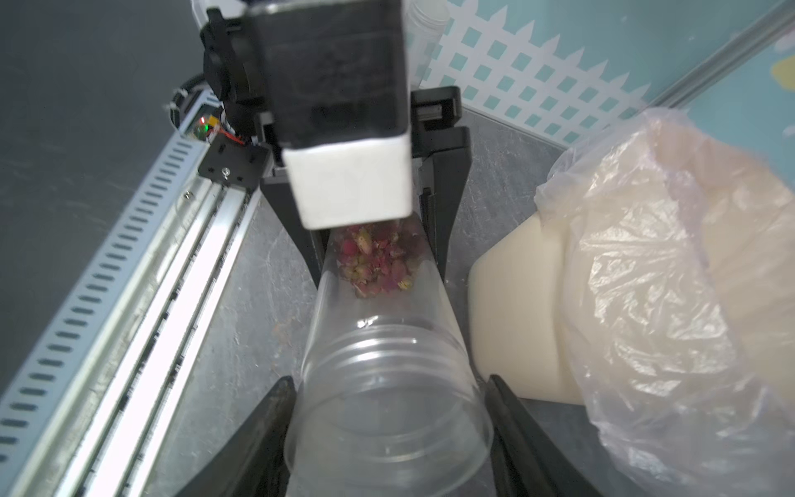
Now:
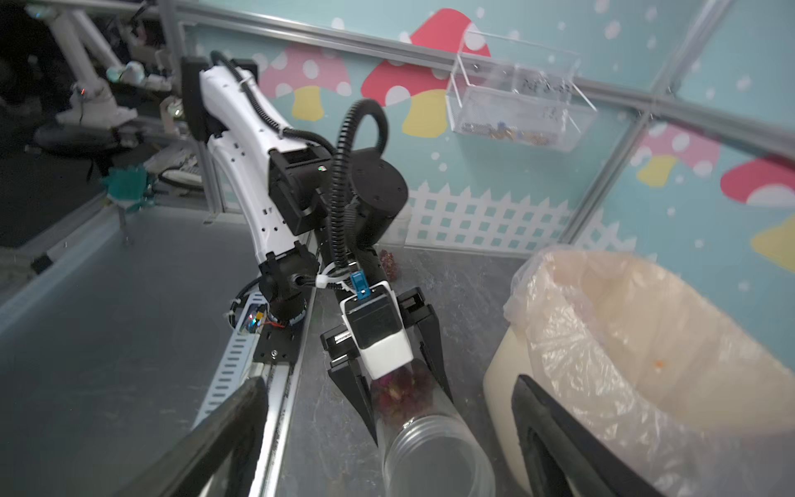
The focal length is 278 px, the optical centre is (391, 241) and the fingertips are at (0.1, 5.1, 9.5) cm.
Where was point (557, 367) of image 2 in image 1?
[612, 282]
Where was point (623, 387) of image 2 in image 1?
[721, 339]
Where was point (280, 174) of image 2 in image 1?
out of view
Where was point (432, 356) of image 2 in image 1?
[439, 217]
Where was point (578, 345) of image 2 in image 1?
[666, 261]
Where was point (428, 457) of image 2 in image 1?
[385, 408]
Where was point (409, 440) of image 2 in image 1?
[363, 360]
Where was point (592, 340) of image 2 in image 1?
[694, 260]
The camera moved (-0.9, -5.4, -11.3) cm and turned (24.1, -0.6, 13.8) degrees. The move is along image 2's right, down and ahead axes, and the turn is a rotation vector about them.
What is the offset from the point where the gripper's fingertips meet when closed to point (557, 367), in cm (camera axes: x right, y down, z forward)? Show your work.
Same point in image 1: (612, 282)
Lens distortion: small
Corrected for the turn = (612, 282) rotated by (-24.1, 0.6, -13.8) degrees = (663, 350)
Shift in x = 663 − 557 = 106 px
Pixels from centre = 663 − 391 = 272 px
Depth = (focal length × move right − pixels from centre × move ahead) ÷ shift = (278 × (-0.9) − 272 × (-11.3)) ÷ 106 = (-250.2 − (-3073.6)) ÷ 106 = 2823.4 ÷ 106 = 26.6 cm
Right of the camera ≈ 15.9 cm
Down from the camera ≈ 11.3 cm
Offset = (right, down, depth) − fingertips = (15.9, 11.3, 26.6) − (0.1, 5.1, 9.5) = (15.8, 6.2, 17.1) cm
Between the fingers? no
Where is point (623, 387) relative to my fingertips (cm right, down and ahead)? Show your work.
Same point in image 1: (721, 339)
Lens distortion: small
Corrected for the turn = (721, 339) rotated by (-24.1, 0.6, -13.8) degrees = (831, 390)
Shift in x = 831 − 623 = 208 px
Pixels from centre = 831 − 391 = 440 px
Depth = (focal length × move right − pixels from centre × move ahead) ÷ shift = (278 × (-0.9) − 440 × (-11.3)) ÷ 208 = (-250.2 − (-4972)) ÷ 208 = 4721.8 ÷ 208 = 22.7 cm
Right of the camera ≈ 19.0 cm
Down from the camera ≈ 11.2 cm
Offset = (right, down, depth) − fingertips = (19.0, 11.2, 22.7) − (0.1, 5.1, 9.5) = (18.9, 6.1, 13.2) cm
Between the fingers? no
